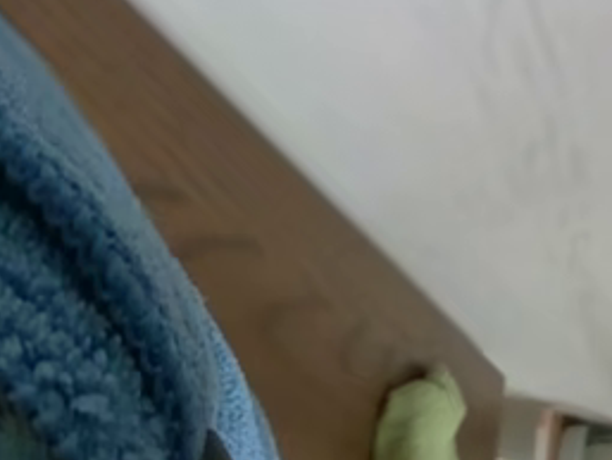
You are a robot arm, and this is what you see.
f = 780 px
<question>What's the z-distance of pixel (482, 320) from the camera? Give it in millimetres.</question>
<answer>909 millimetres.</answer>
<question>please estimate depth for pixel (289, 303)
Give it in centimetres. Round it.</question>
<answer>Roughly 53 centimetres.</answer>
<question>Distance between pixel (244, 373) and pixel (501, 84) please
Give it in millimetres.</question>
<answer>It comes to 222 millimetres.</answer>
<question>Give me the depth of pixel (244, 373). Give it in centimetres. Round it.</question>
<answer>It's about 48 centimetres away.</answer>
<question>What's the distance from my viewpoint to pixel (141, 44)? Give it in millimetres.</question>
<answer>It's about 369 millimetres away.</answer>
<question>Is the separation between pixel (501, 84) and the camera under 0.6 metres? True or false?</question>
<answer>true</answer>
